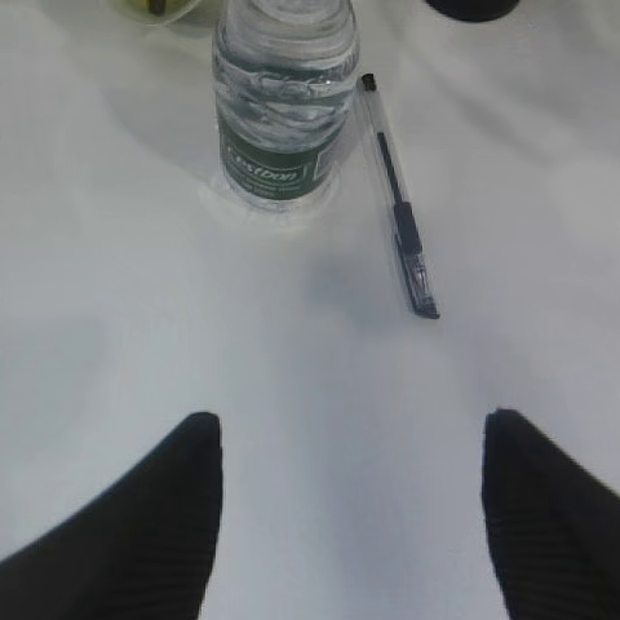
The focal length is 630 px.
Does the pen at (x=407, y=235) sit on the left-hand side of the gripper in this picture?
No.
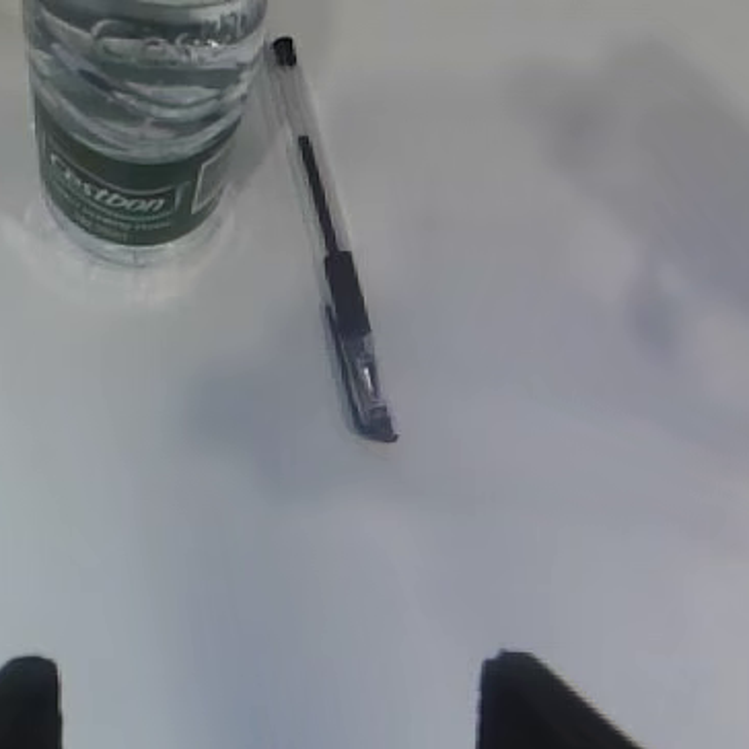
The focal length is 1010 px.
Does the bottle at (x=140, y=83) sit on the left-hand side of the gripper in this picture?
Yes.
